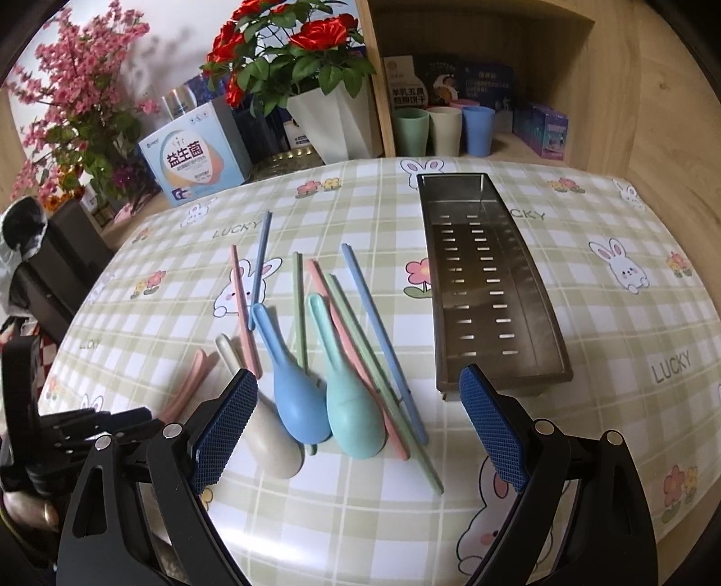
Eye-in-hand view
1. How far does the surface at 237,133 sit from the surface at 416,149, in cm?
43.7cm.
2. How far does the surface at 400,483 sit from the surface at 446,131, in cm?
55.0cm.
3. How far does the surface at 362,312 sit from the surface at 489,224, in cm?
19.9cm.
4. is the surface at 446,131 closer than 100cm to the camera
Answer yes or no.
Yes.
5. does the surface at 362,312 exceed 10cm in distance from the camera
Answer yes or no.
Yes.
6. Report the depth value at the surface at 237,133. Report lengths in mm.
558mm.
